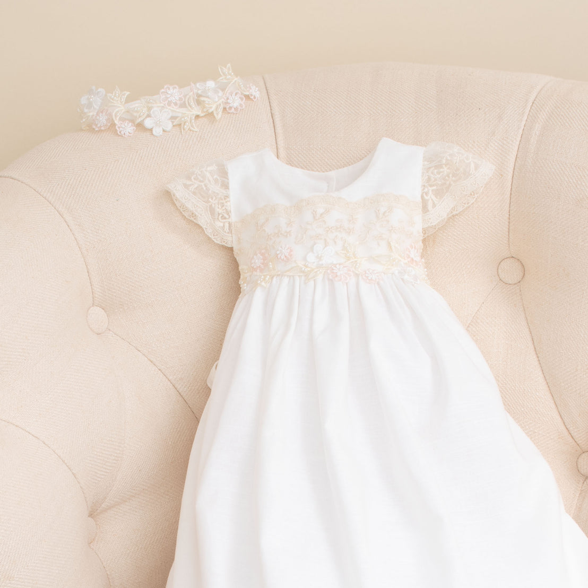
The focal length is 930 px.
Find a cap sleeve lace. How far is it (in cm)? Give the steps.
Pixel: (449, 182)
Edges: (423, 236), (464, 152)
Size in the image = sqrt((464 - 423)^2 + (236 - 152)^2) = 93 px
Physical size: about 10.5 cm
Distance from the camera = focal length * physical size / size in the image = 930 * 10.5 / 93 = 105.0 cm
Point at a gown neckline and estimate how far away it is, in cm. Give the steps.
Pixel: (320, 175)
Edges: (274, 170), (376, 164)
Size in the image = sqrt((376 - 274)^2 + (170 - 164)^2) = 102 px
Physical size: about 11.8 cm
Distance from the camera = focal length * physical size / size in the image = 930 * 11.8 / 102 = 107.6 cm
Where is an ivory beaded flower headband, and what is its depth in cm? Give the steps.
Pixel: (166, 105)
Edges: (81, 116), (257, 92)
Size in the image = sqrt((257 - 81)^2 + (116 - 92)^2) = 178 px
Physical size: about 20.9 cm
Distance from the camera = focal length * physical size / size in the image = 930 * 20.9 / 178 = 109.2 cm
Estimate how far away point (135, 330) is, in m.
1.066
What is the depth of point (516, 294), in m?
1.054
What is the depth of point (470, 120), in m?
1.056
